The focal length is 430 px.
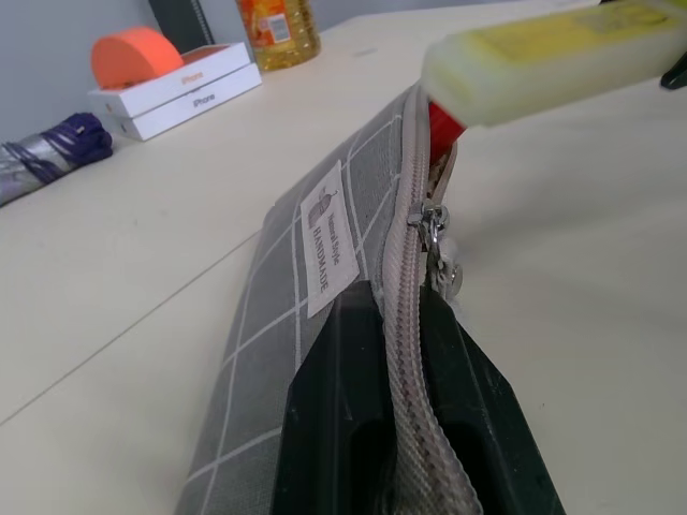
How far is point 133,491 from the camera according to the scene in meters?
0.142

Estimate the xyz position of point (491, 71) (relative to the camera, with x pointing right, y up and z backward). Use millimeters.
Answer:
(36, 46, -101)

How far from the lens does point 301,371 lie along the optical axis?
0.229 feet

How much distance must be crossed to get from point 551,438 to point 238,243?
0.195 meters

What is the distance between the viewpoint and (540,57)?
0.103m

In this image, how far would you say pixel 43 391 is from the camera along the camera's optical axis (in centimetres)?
19.8

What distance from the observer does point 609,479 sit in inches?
4.43

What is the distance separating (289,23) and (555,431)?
597 millimetres

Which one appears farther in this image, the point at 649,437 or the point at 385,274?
the point at 649,437

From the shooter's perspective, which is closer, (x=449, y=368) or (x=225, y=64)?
(x=449, y=368)

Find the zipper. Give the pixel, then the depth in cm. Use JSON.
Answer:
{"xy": [413, 247], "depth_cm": 8.5}

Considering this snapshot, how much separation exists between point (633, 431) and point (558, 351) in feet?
0.107

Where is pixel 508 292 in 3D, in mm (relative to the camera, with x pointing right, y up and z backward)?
(68, -14, -173)

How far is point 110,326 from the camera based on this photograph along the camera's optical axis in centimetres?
22.5

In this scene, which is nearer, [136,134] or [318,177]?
[318,177]

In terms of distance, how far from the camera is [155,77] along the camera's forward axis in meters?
0.487

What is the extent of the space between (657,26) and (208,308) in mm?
206

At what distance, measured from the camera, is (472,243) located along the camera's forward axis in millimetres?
203
